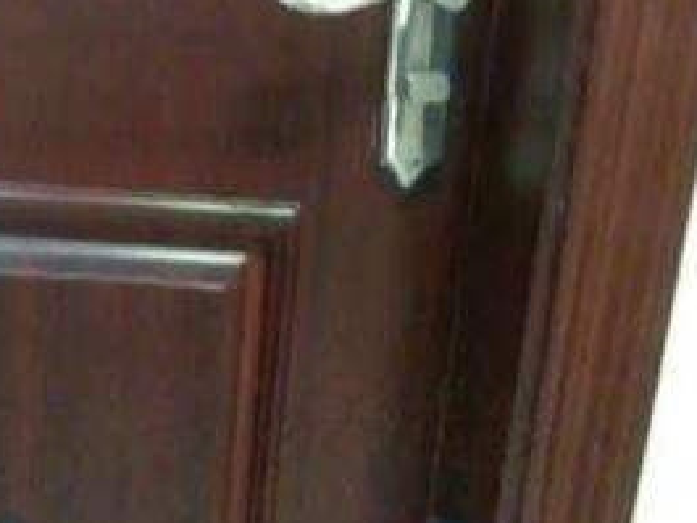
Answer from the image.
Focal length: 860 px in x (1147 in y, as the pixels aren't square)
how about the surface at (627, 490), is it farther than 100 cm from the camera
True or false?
false
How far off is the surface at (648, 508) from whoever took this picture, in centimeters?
57.5 cm
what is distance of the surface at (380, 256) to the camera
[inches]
23.6 in
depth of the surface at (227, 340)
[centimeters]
58.7 cm
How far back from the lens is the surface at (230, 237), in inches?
22.5 in
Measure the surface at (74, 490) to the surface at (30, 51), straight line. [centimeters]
23.4 cm
